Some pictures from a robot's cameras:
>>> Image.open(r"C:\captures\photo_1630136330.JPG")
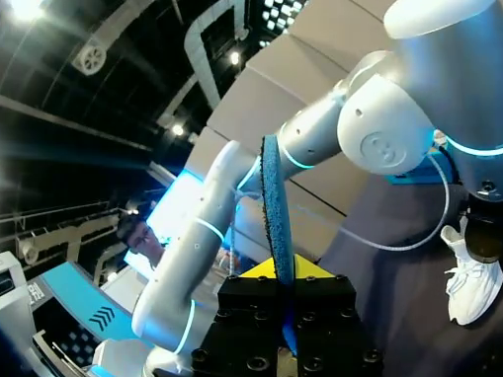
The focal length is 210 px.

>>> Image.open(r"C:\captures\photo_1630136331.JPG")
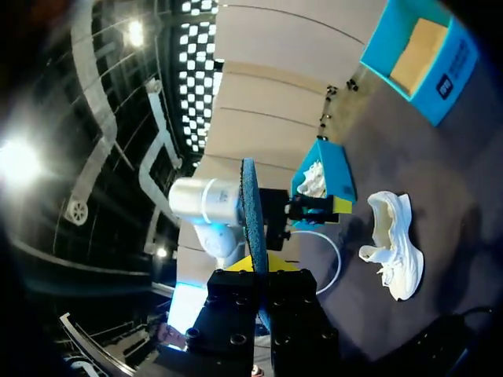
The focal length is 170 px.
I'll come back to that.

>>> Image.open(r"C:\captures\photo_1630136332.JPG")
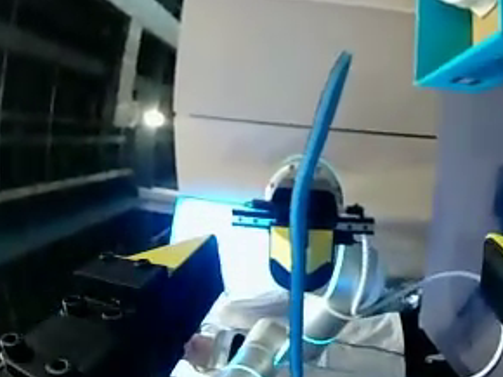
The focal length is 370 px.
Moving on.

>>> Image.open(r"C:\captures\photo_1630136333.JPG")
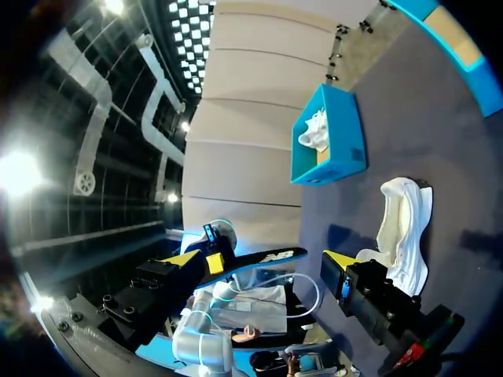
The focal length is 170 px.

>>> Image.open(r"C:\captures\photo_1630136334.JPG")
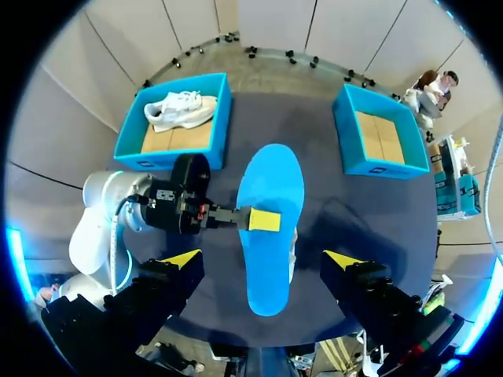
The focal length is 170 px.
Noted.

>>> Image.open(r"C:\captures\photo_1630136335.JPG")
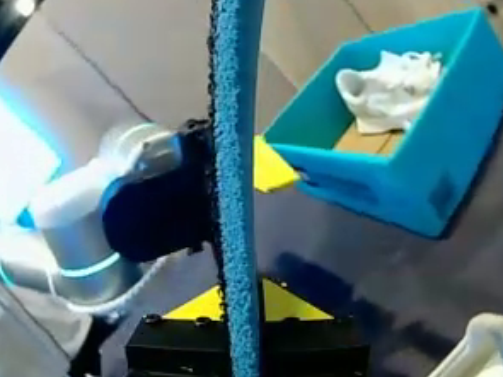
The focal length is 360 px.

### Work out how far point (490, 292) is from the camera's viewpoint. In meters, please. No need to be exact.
0.3 metres.

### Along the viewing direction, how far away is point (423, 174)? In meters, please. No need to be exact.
0.4 metres.

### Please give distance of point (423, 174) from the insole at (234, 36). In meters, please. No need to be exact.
0.4 metres.

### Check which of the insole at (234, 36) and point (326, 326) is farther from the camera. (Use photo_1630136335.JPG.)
Point (326, 326).

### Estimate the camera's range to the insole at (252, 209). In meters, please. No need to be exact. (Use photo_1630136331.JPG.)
0.1 metres.

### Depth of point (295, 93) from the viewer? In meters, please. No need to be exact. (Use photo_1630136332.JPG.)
1.9 metres.

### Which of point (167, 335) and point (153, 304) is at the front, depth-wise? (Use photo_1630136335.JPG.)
Point (167, 335).

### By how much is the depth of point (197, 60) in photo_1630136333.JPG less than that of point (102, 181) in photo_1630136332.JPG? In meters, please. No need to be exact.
2.1 metres.

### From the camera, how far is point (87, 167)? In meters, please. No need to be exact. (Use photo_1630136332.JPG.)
5.4 metres.

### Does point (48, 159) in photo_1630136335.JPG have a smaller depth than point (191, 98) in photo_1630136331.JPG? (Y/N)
Y.

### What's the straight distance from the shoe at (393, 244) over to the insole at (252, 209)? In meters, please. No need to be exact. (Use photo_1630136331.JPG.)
0.3 metres.

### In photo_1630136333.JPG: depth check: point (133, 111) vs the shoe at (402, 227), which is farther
Point (133, 111).

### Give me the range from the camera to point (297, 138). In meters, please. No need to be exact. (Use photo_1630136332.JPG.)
2.0 metres.

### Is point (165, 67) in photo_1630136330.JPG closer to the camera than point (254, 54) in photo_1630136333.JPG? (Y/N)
N.

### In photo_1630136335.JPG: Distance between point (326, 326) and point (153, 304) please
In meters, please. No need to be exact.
0.8 metres.

